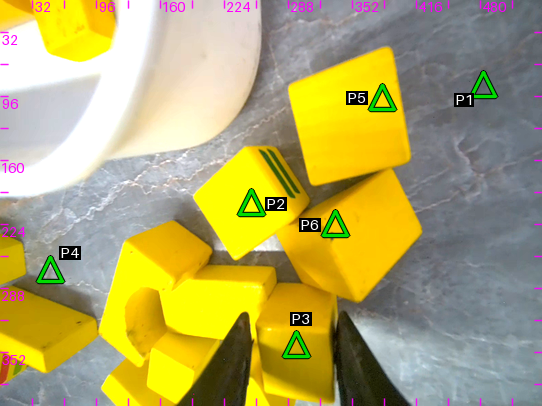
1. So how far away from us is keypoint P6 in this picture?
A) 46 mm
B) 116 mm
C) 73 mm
C
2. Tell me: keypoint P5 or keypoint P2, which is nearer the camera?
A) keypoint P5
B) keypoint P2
A
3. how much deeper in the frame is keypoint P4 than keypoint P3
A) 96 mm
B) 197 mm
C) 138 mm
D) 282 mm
A
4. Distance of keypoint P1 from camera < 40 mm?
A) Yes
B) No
B
